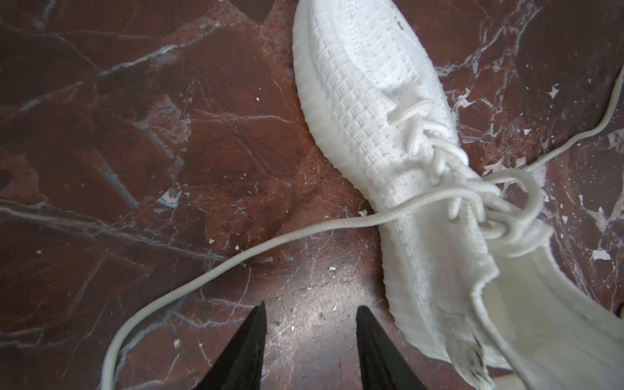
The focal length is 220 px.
The camera sees point (97, 152) at a depth of 12.0 cm.
The real-world distance between point (416, 89) and point (527, 366) is approximately 12.7 cm.
Seen from the camera, point (416, 89) lies at a depth of 12.7 cm.
